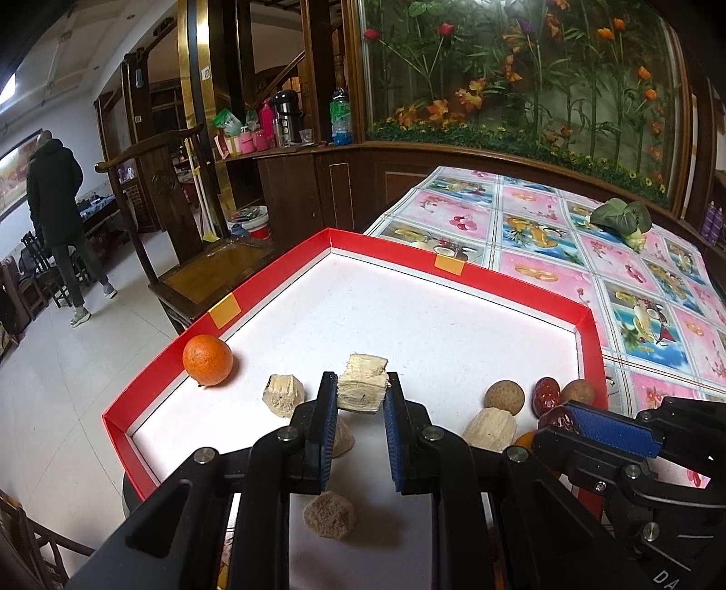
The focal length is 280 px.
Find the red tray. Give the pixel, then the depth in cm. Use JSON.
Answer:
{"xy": [590, 336], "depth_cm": 15.9}

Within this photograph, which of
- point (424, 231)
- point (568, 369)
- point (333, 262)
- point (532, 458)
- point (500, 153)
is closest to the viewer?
point (532, 458)

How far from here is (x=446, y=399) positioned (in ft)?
0.494

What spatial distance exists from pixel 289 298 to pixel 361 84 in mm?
1385

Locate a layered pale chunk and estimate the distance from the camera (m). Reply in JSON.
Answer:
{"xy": [362, 383], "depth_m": 0.105}

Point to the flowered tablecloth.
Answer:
[635, 281]

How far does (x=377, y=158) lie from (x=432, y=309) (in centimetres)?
128.4

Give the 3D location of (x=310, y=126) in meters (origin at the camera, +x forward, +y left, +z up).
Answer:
(1.303, 0.274, 1.005)

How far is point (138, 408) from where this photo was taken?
0.132m

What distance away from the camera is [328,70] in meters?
1.114

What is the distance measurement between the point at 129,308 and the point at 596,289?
233.7 centimetres

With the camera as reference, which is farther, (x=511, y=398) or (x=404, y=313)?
(x=404, y=313)

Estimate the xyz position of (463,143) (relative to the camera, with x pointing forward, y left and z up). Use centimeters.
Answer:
(109.0, -48.4, 77.3)

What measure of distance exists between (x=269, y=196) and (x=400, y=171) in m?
0.783

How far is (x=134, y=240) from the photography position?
698 mm

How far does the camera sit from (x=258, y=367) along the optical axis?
0.173m

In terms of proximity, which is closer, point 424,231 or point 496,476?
point 496,476

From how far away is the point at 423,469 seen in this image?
6.7cm

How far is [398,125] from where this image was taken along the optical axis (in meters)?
1.179

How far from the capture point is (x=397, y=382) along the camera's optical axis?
0.356 feet
